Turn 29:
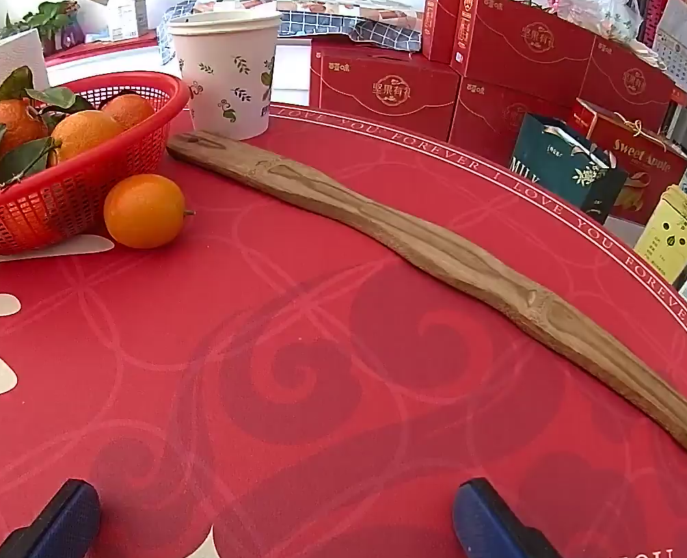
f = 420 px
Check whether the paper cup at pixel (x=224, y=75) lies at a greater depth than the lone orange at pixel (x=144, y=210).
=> yes
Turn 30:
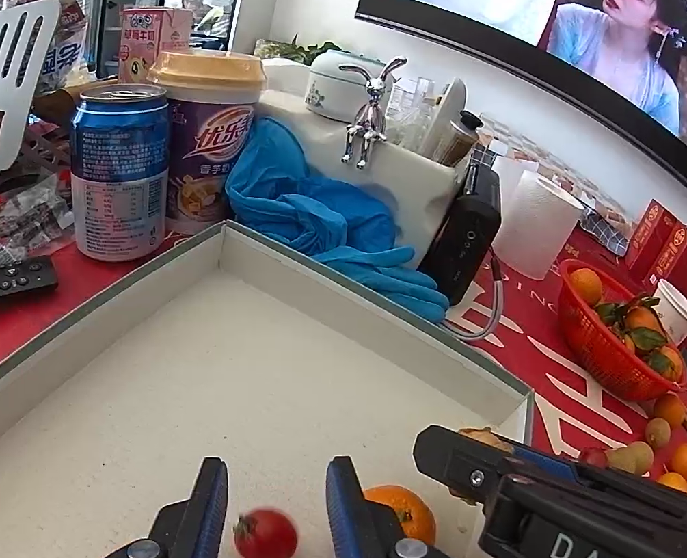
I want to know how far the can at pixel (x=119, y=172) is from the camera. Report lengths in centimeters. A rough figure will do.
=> 21 cm
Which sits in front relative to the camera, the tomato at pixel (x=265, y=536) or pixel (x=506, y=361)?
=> the tomato at pixel (x=265, y=536)
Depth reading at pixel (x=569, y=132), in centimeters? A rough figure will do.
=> 159 cm
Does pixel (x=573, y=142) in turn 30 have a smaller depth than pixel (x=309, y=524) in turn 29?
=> no
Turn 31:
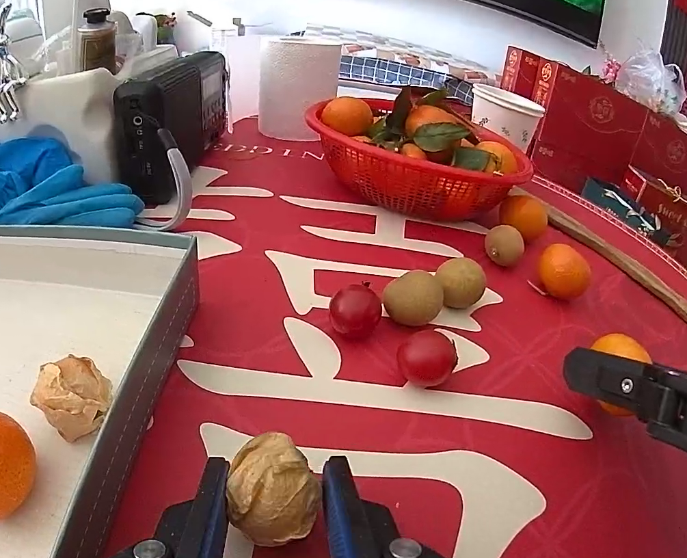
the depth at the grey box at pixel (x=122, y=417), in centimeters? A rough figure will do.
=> 11 cm
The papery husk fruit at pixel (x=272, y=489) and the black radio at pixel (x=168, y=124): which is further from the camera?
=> the black radio
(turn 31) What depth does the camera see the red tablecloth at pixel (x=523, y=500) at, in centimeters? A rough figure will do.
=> 13 cm
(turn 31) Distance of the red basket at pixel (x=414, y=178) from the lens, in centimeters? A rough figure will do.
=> 25 cm
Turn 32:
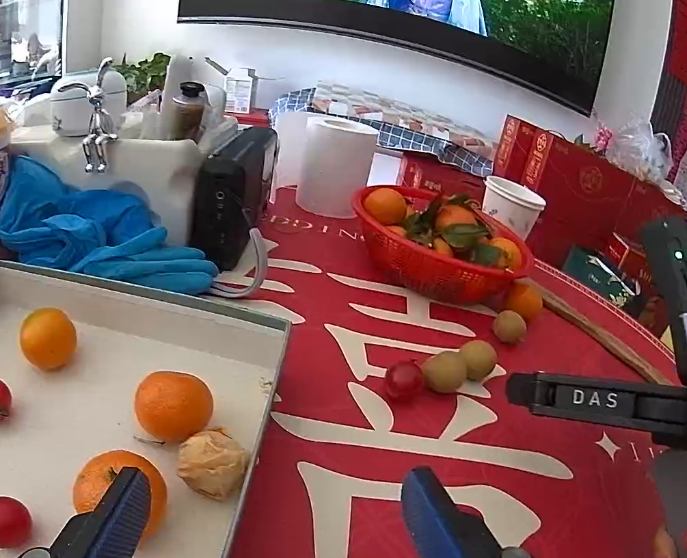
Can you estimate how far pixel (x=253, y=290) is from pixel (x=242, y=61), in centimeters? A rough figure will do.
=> 177 cm
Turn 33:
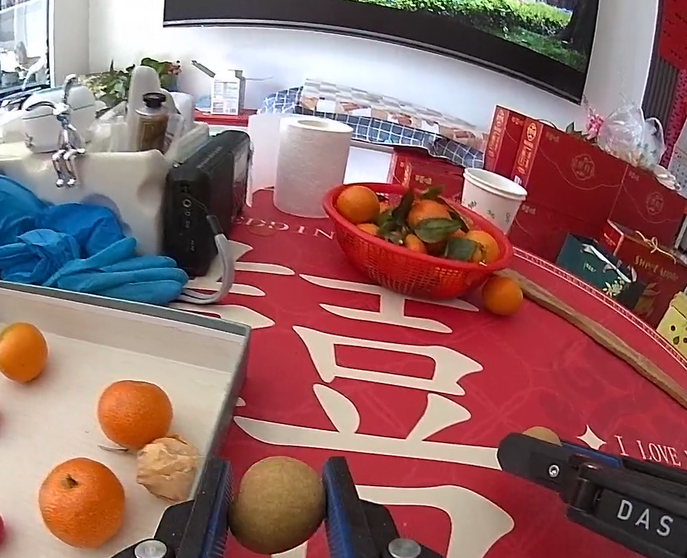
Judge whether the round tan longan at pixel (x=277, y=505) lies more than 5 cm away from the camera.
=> yes
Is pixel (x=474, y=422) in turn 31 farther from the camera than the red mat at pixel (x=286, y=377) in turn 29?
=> yes
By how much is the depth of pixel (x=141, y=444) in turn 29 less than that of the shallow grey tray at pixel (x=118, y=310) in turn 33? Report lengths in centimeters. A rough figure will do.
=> 11 cm
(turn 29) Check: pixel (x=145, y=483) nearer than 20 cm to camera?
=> yes
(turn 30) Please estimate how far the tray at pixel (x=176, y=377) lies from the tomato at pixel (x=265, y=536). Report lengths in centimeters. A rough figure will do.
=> 10 cm
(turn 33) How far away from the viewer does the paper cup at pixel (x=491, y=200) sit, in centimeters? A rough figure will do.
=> 42 cm
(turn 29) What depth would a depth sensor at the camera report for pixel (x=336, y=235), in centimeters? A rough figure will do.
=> 19 cm
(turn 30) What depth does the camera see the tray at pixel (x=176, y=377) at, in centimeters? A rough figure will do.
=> 19 cm
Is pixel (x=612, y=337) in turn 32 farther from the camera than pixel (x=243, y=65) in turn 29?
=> yes
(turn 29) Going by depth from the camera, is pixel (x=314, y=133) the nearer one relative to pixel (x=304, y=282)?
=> no
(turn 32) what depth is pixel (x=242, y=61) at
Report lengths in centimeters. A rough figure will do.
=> 169 cm
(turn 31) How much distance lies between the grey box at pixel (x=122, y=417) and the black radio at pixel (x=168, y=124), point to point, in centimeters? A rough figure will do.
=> 20 cm
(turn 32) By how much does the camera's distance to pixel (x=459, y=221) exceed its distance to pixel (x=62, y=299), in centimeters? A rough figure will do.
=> 11 cm
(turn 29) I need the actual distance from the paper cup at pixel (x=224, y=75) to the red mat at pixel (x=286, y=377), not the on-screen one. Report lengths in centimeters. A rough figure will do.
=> 19 cm
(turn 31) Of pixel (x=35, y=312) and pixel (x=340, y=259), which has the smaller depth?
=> pixel (x=35, y=312)
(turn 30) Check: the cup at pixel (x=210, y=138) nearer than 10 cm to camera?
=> no
